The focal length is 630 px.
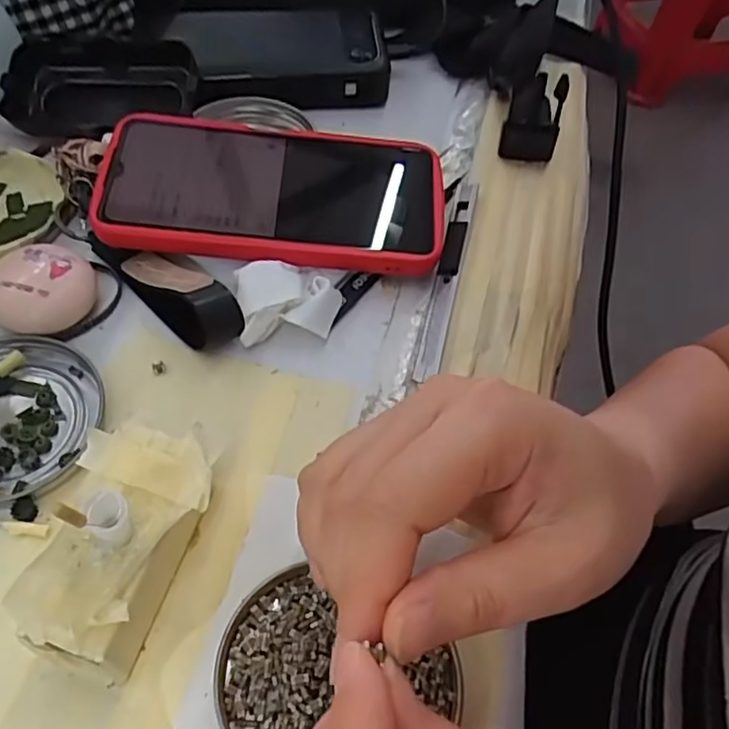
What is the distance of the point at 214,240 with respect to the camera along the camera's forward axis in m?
0.296

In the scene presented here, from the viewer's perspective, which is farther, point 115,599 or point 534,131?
point 534,131

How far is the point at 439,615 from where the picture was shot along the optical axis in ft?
0.487

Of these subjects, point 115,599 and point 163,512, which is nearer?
point 115,599

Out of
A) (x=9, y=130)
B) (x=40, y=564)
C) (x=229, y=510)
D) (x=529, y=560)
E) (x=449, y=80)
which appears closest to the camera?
(x=529, y=560)

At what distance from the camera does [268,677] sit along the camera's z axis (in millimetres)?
199

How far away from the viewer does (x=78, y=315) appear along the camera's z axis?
0.917 feet

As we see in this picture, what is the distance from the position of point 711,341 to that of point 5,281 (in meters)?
0.367

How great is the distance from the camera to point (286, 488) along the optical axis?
0.248 metres

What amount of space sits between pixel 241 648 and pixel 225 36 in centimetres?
36.4

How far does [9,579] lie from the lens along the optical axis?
21.7 cm

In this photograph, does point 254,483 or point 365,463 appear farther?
point 254,483

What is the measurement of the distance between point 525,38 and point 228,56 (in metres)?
0.187

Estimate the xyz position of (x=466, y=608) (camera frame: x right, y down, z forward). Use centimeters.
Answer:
(2.5, 6.0, 15.1)

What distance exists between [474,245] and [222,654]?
227 mm

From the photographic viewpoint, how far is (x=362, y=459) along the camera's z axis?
0.179 meters

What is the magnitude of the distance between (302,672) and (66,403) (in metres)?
0.151

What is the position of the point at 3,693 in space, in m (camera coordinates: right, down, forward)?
(-0.120, 0.110, 0.193)

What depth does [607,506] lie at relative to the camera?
0.178 metres

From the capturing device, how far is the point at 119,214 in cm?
29.5

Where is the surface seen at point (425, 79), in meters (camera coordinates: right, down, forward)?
(0.038, -0.184, 0.432)

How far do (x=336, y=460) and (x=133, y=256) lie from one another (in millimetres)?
175

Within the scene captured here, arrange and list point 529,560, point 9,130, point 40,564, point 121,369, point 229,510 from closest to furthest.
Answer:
point 529,560 → point 40,564 → point 229,510 → point 121,369 → point 9,130
